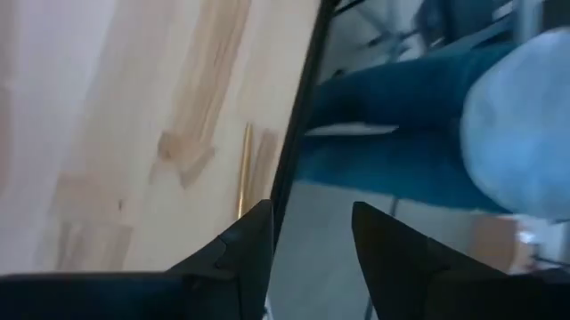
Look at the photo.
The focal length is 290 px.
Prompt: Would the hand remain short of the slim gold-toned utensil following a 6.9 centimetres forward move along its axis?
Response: Yes

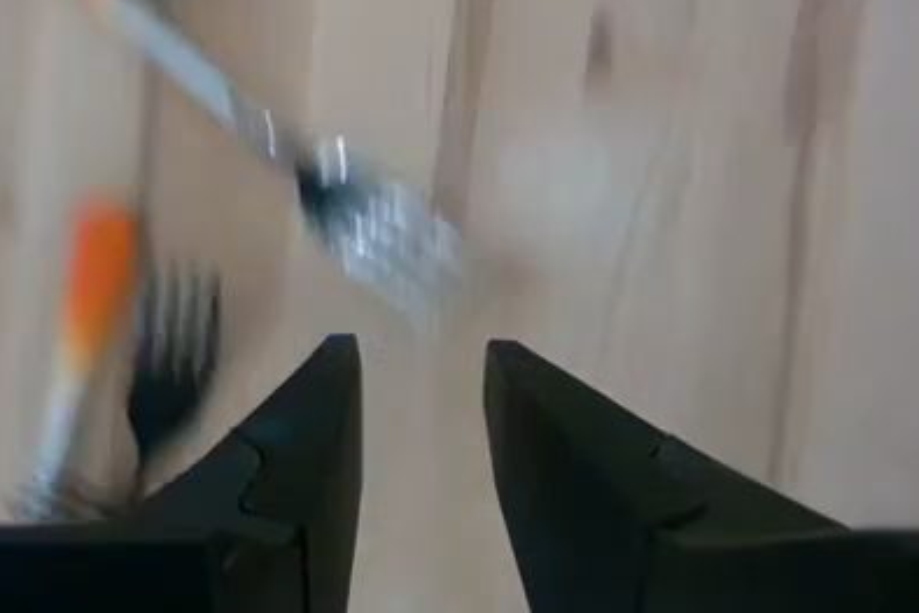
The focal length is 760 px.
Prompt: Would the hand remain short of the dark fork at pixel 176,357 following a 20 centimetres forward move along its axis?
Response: No

